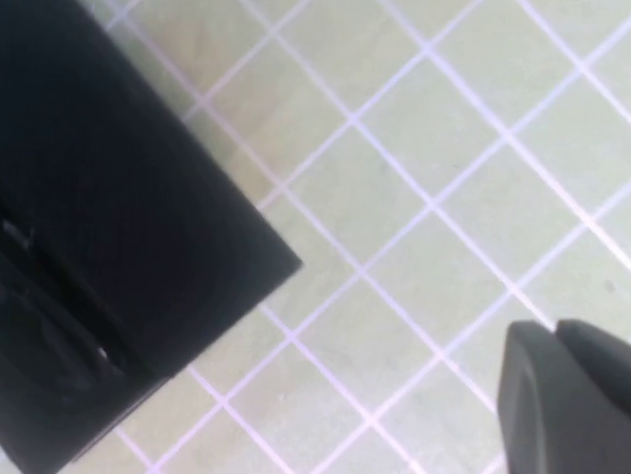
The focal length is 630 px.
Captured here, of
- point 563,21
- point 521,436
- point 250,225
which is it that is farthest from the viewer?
point 563,21

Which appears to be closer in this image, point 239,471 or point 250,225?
point 250,225

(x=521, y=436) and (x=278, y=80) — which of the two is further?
(x=278, y=80)

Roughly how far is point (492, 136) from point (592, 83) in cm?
4.4

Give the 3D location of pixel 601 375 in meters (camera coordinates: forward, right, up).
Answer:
(0.094, 0.042, -0.020)

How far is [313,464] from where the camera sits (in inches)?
10.27

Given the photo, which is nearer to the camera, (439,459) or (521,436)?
(521,436)

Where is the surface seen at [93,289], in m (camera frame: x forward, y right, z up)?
(0.224, -0.078, -0.019)

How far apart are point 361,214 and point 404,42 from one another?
0.07 m

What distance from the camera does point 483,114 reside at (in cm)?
25.8

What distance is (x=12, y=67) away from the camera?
0.23 metres

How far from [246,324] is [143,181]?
0.249ft

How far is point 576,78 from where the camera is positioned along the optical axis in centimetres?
25.8

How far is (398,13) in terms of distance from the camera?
25.9 centimetres

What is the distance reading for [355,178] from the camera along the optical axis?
10.21 inches

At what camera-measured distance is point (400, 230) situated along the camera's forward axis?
10.21 inches

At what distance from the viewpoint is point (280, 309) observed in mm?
260

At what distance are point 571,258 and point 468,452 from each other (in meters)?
0.09

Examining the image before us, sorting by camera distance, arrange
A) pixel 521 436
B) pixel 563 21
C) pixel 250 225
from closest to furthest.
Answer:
pixel 521 436 → pixel 250 225 → pixel 563 21

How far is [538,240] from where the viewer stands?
0.26 m

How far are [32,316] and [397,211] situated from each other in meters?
0.14

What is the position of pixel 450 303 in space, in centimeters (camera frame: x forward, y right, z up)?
(25.9, 5.5, -2.7)
